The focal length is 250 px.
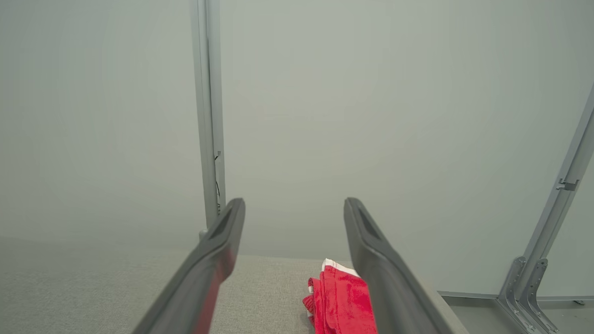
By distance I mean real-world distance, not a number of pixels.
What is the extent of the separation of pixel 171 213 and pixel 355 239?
803mm

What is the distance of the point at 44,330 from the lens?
0.265 meters

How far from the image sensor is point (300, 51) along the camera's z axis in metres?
0.634

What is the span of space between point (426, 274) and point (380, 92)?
0.595m

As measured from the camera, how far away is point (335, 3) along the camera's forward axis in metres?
0.604

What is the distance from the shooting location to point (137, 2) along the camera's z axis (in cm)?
61.0

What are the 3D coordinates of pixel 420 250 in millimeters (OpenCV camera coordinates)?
(392, 264, 764)

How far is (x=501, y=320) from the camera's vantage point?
0.774m

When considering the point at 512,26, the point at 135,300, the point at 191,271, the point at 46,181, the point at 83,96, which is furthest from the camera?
the point at 46,181

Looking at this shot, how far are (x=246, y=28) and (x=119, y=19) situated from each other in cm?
32.6

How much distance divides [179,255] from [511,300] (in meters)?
1.040

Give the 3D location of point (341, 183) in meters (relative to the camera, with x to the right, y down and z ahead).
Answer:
(0.130, 0.051, 0.720)

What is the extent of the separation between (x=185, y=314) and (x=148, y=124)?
2.494 feet

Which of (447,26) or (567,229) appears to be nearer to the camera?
(447,26)

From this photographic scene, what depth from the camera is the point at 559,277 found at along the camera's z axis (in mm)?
760

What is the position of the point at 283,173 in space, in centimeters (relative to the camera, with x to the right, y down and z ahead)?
(-4.0, 2.0, 71.9)

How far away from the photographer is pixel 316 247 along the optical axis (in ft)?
2.561

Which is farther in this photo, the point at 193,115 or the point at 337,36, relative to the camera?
the point at 193,115

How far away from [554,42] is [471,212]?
471 millimetres

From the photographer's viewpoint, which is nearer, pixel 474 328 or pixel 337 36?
pixel 337 36

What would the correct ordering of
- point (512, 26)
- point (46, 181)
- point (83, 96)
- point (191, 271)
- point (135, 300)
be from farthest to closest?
point (46, 181) > point (83, 96) > point (512, 26) > point (135, 300) > point (191, 271)

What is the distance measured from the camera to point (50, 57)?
0.641m

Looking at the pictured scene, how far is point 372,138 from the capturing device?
26.83 inches
